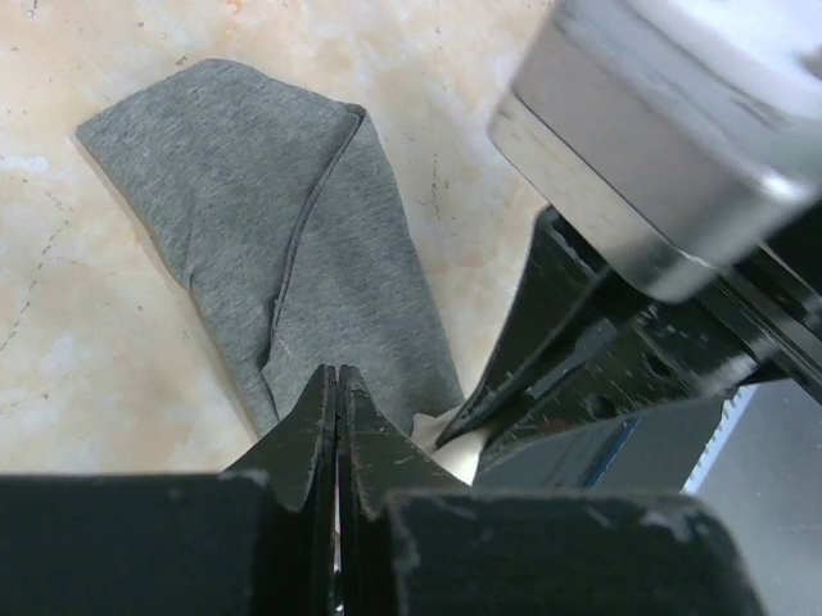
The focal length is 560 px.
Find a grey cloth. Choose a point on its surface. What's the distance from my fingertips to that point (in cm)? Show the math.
Where the fingertips would meet: pixel (337, 380), depth ≈ 14.9 cm
Grey cloth: pixel (243, 161), depth ≈ 20.9 cm
Ahead = object depth − fingertip depth = 20.9 − 14.9 = 6.0 cm
Right of the fingertips ≈ -3.6 cm
Down from the fingertips ≈ -7.5 cm
Distance = √(ahead² + right² + down²) = √(6.0² + (-3.6)² + (-7.5)²) = 10.3 cm
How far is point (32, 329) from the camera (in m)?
0.175
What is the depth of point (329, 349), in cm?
21.8
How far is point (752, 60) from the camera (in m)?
0.063
